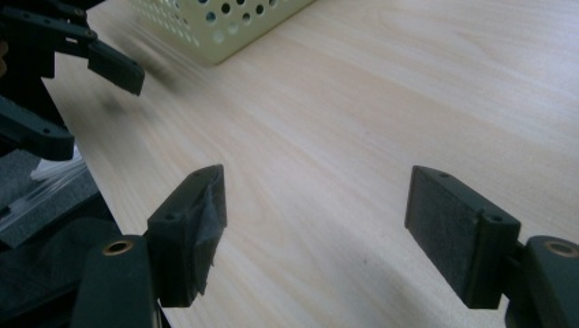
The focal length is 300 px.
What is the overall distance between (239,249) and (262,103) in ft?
0.35

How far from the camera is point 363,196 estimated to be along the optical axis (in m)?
0.15

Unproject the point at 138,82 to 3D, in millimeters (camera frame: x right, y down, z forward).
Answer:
(-112, -60, 220)

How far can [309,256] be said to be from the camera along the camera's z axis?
141 millimetres

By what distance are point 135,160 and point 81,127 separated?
81mm

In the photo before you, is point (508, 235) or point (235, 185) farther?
point (235, 185)

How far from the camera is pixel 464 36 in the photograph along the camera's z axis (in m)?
0.21

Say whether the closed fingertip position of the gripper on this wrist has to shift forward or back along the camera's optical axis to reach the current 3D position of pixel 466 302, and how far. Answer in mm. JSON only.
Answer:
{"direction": "back", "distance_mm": 41}

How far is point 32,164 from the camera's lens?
3.973 feet

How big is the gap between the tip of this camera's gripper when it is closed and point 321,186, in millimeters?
51

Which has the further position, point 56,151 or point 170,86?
point 170,86

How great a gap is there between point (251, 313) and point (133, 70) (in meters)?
0.18

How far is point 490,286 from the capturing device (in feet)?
0.23

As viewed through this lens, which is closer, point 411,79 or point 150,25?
point 411,79

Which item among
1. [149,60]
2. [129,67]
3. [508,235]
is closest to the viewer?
[508,235]

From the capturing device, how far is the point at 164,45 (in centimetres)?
30.0

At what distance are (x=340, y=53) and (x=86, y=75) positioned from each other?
0.835 feet

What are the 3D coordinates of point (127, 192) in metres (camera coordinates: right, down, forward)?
(-0.105, 0.018, 0.192)

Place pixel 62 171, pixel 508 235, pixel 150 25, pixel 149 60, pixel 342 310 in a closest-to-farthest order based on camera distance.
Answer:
1. pixel 508 235
2. pixel 342 310
3. pixel 149 60
4. pixel 150 25
5. pixel 62 171

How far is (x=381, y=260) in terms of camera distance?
5.22 inches

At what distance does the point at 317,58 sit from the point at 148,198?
0.521 feet

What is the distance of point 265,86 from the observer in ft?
0.74

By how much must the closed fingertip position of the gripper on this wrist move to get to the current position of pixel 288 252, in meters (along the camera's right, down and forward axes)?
(-0.009, 0.036, 0.032)

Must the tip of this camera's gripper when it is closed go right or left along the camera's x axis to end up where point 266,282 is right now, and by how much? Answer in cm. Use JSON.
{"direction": "left", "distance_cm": 1.9}

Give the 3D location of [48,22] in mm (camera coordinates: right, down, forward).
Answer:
(-160, -94, 197)

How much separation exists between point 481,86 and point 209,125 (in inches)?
7.01

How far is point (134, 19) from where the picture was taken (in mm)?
353
